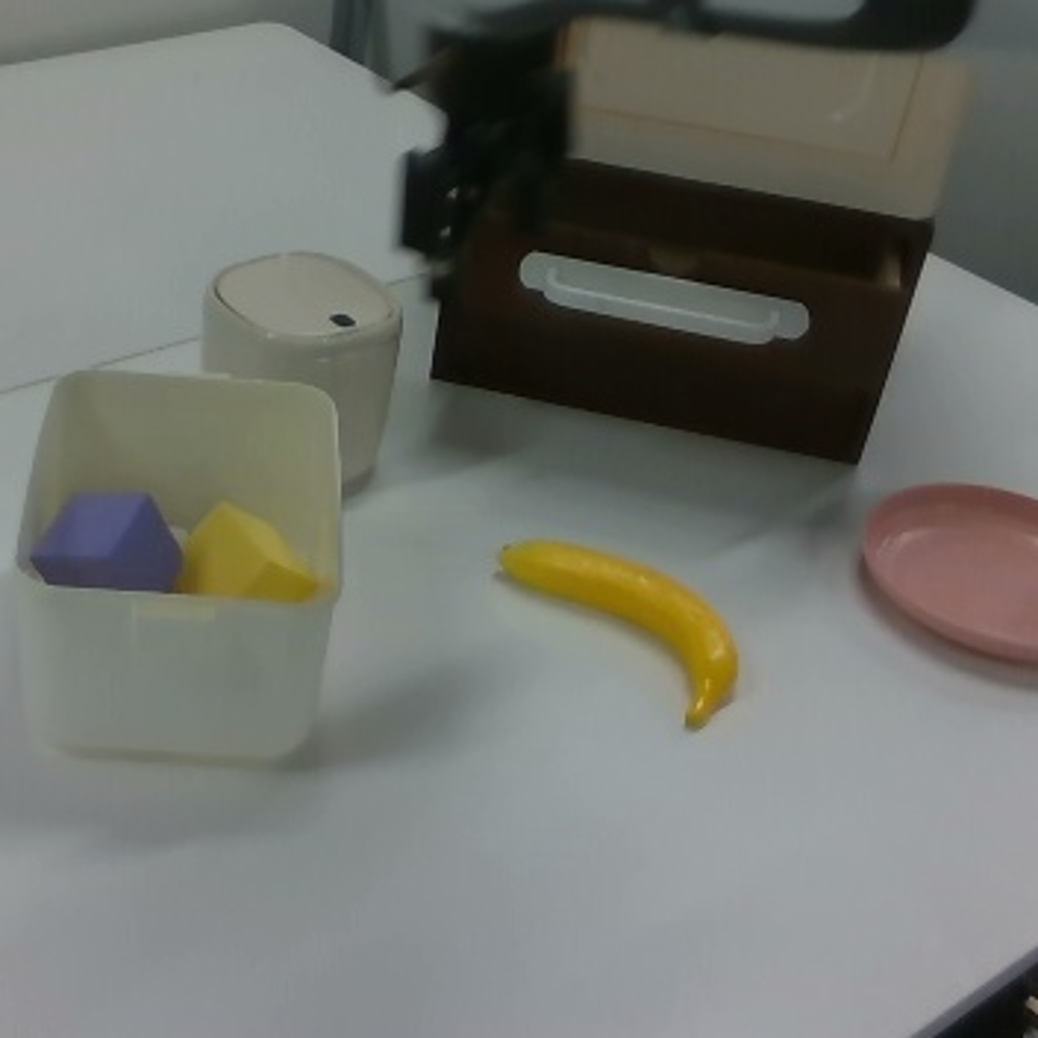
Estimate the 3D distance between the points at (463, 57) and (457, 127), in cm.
4.1
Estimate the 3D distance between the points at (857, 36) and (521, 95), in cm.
28.2
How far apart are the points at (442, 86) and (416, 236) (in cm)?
8.2
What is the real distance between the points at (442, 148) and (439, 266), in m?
0.069
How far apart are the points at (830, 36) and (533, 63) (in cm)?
26.3
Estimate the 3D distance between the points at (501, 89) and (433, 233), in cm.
8.4
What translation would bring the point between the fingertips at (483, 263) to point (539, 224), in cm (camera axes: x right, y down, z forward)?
3.5, -2.5, 1.7
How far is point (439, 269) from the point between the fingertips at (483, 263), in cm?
6.4
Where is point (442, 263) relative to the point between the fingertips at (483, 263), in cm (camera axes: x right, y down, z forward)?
-2.8, 0.6, -5.8
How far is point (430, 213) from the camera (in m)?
0.960
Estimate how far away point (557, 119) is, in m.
1.041
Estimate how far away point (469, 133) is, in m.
0.962
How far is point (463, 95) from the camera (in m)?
0.947
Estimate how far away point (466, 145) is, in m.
0.963
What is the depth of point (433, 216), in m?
0.960
